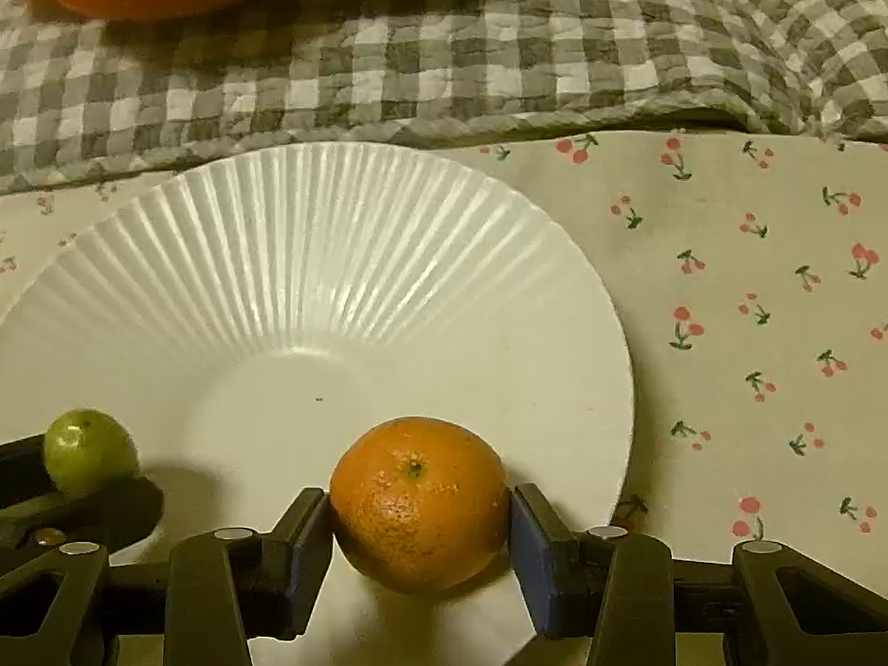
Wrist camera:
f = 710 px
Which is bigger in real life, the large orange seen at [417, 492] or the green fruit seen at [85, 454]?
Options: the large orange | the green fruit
the large orange
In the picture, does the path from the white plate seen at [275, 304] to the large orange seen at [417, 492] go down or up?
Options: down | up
down
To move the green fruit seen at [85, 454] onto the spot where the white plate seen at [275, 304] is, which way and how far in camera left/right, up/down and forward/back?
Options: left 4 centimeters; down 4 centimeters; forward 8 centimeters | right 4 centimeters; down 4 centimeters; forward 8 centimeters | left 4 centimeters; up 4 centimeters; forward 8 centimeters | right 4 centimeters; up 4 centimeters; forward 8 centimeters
right 4 centimeters; up 4 centimeters; forward 8 centimeters
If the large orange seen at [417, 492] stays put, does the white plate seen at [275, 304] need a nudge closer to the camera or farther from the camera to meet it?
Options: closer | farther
closer
